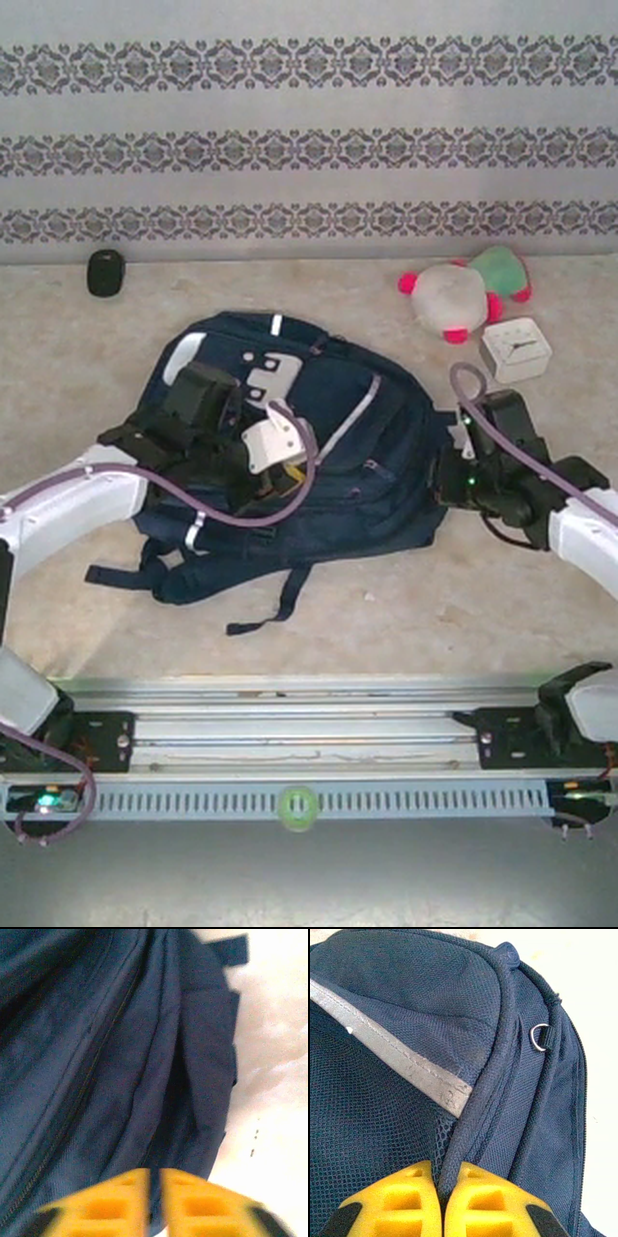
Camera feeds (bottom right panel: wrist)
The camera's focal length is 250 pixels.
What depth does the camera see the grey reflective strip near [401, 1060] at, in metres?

0.091

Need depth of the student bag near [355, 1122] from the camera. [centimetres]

12.1

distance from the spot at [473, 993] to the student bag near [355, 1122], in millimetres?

83

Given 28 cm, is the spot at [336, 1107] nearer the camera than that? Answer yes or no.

yes

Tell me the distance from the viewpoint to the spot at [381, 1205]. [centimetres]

6.2

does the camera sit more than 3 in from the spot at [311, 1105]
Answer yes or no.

yes

